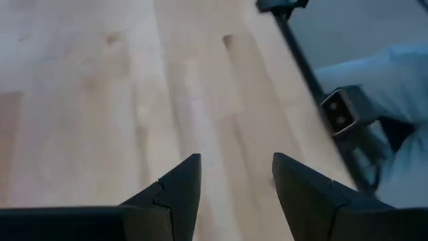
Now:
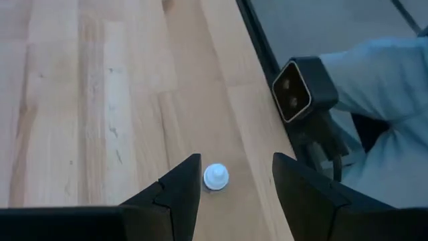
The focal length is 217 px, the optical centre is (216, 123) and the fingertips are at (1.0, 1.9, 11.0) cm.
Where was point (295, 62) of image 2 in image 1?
[341, 90]
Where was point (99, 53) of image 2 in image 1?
[182, 86]
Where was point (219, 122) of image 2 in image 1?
[281, 136]
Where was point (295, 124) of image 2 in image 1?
[342, 137]
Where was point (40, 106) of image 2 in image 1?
[149, 129]
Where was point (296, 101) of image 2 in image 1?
[342, 119]
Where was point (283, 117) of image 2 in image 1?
[332, 131]
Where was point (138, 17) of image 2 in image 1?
[206, 55]
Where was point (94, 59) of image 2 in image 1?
[179, 90]
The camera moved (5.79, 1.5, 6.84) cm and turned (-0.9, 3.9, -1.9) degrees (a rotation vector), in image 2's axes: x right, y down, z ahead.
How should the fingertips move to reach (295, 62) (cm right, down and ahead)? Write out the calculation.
Same point in image 1: (341, 90)
Lens distortion: small
Corrected for the turn = (341, 90) rotated by (0.9, -3.9, 1.9) degrees = (323, 92)
Disparity in y = 92 - 62 = 30 px
Pixels from centre = 92 - 123 = -31 px
Depth = (focal length * move down - pixels from centre * move ahead) / disparity = (217 * 1.5 - (-31) * 6.84) / 30 = (325.5 - (-212.04)) / 30 = 537.54 / 30 = 17.9 cm
Right of the camera = (x - centre x) * depth / focal length = (295 - 216) * 17.9 / 217 = 6.5 cm
Down from the camera = (y - centre y) * depth / focal length = (62 - 123) * 17.9 / 217 = -5.0 cm
Offset = (right, down, depth) - fingertips = (6.5, -5.0, 17.9) - (1.0, 1.9, 11.0) = (5.5, -6.9, 6.9) cm
Between the fingers? no
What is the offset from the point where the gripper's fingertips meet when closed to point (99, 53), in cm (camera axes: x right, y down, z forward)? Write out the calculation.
Same point in image 1: (182, 86)
Lens distortion: small
Corrected for the turn = (182, 86) rotated by (0.9, -3.9, 1.9) degrees = (168, 81)
Disparity in x = 168 - 99 = 69 px
Pixels from centre = 168 - 216 = -48 px
Depth = (focal length * move right - pixels from centre * move ahead) / disparity = (217 * 5.79 - (-48) * 6.84) / 69 = (1256.43 - (-328.32)) / 69 = 1584.75 / 69 = 23.0 cm
Right of the camera = (x - centre x) * depth / focal length = (99 - 216) * 23.0 / 217 = -12.4 cm
Down from the camera = (y - centre y) * depth / focal length = (53 - 123) * 23.0 / 217 = -7.4 cm
Offset = (right, down, depth) - fingertips = (-12.4, -7.4, 23.0) - (1.0, 1.9, 11.0) = (-13.4, -9.3, 12.0) cm
Between the fingers? no
